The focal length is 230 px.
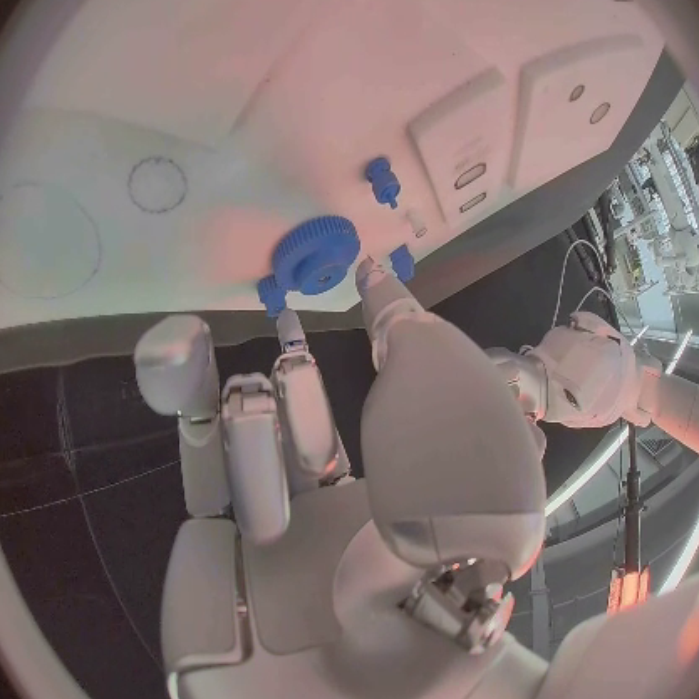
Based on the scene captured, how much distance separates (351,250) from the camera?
0.14 metres

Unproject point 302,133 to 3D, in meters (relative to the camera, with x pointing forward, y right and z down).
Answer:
(0.071, -0.019, -0.067)

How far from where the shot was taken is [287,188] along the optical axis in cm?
9.4

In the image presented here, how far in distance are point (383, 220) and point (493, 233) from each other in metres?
0.22

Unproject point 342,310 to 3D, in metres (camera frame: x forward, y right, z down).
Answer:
(0.327, -0.010, -0.045)

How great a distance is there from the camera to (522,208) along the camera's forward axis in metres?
0.21

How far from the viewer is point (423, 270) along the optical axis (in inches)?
11.83

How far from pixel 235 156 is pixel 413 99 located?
0.245ft

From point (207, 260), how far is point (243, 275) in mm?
32

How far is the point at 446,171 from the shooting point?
0.11m

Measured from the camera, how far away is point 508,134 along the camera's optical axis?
9.2 cm

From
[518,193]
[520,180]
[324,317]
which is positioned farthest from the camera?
[324,317]

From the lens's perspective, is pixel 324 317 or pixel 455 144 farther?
pixel 324 317

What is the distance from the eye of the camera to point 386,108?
0.236ft

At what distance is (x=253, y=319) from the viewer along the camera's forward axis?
21.6 cm

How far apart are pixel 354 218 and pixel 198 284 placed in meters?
0.11

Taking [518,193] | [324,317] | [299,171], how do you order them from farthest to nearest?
1. [324,317]
2. [518,193]
3. [299,171]

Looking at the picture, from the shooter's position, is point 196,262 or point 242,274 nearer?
point 196,262

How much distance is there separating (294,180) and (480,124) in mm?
97

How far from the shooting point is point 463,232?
0.731 feet

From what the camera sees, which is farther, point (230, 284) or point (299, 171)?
point (230, 284)

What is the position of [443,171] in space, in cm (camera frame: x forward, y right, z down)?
(10.9, 5.4, -8.4)

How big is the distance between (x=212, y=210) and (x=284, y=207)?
0.119 ft
